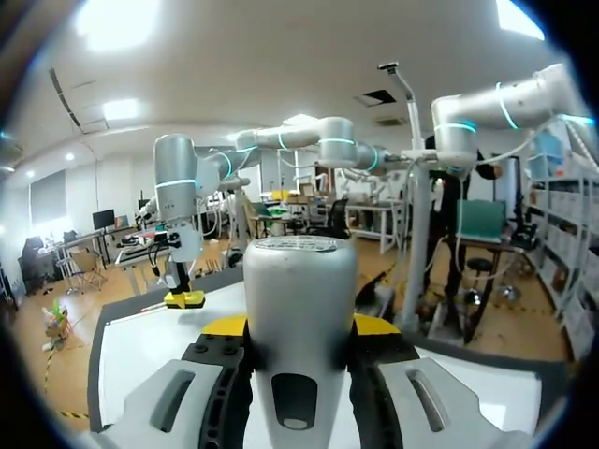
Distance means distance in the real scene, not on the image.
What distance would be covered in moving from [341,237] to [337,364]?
2.48 m

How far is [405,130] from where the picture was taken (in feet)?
12.67

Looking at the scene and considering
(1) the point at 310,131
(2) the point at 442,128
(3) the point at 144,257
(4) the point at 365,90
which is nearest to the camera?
(2) the point at 442,128

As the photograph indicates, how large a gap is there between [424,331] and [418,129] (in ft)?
3.56

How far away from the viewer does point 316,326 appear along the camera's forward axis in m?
0.07

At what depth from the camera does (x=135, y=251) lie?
1075 millimetres

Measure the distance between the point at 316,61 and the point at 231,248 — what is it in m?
2.58

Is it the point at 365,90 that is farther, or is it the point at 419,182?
the point at 365,90

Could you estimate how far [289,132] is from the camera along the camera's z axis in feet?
2.17

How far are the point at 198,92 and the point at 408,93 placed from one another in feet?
9.01

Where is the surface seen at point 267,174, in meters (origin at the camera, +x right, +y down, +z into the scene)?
(-0.998, -1.534, 5.103)

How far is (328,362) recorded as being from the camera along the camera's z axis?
7.2 cm

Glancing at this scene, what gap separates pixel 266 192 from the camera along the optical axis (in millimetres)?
5165

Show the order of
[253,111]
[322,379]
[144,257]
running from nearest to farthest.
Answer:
[322,379]
[144,257]
[253,111]

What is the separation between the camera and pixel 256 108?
3.00 m

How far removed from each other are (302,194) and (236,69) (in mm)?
3129

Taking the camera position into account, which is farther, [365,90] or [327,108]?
[327,108]

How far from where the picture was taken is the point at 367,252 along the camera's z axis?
3110 mm

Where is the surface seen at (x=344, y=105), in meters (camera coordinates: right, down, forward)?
(0.746, -2.337, 3.071)

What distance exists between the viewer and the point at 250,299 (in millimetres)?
76

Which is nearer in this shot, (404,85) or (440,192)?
(404,85)

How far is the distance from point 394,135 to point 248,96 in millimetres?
3525

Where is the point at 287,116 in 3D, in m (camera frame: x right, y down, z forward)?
(-0.342, -2.366, 3.571)
